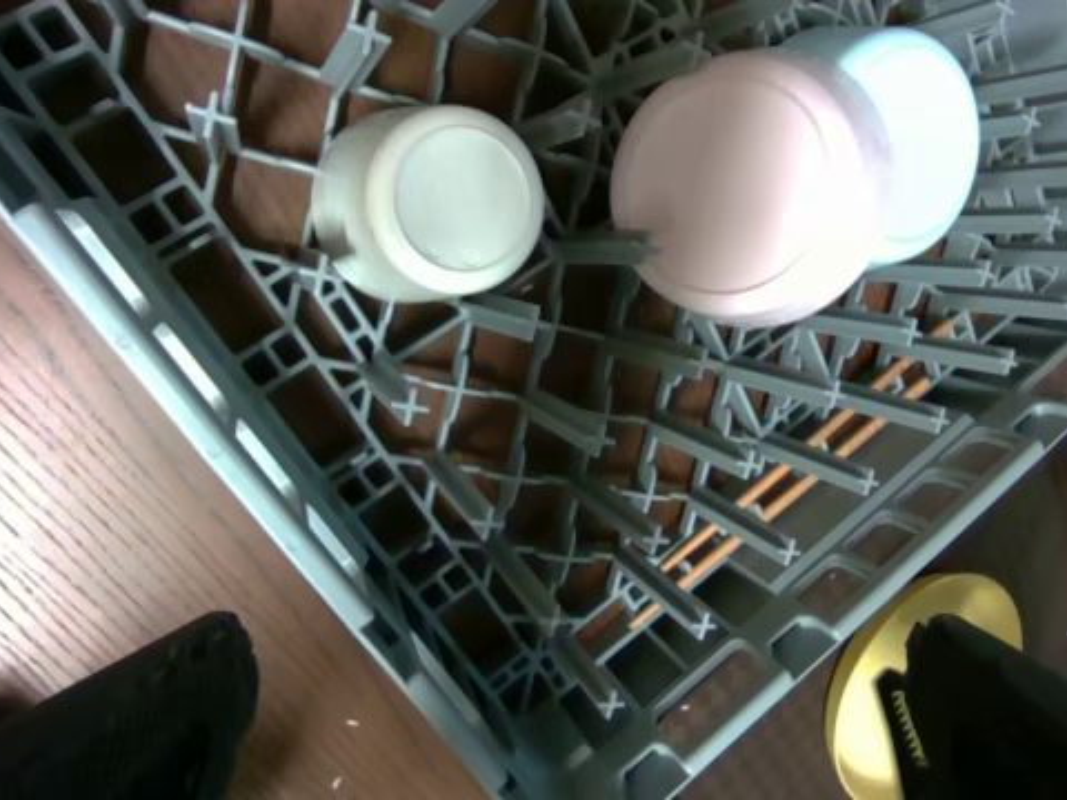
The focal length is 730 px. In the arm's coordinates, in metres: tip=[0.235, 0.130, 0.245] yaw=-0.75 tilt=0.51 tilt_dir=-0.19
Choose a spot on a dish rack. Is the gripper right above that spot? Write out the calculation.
Dish rack: pixel (601, 496)
Where the gripper would land: (327, 377)
Gap right in the picture: about 0.126 m
Gap up in the picture: about -0.065 m
Picture right, in the arm's axes = (cos(yaw), sin(yaw)) = (cos(-0.75), sin(-0.75)) = (0.732, -0.682)
Picture up, in the arm's axes = (-sin(yaw), cos(yaw)) = (0.682, 0.732)
Move = gap right * picture right + gap up * picture up = 0.126 * (0.732, -0.682) + (-0.065) * (0.682, 0.732) = (0.048, -0.134) m
Target = tip + move = (0.235, 0.130) + (0.048, -0.134) = (0.283, -0.004) m
Length of the move = sqrt(0.048^2 + (-0.134)^2) = 0.142 m
Lined up (within 0.02 m)? 0.142 >= 0.02, so no
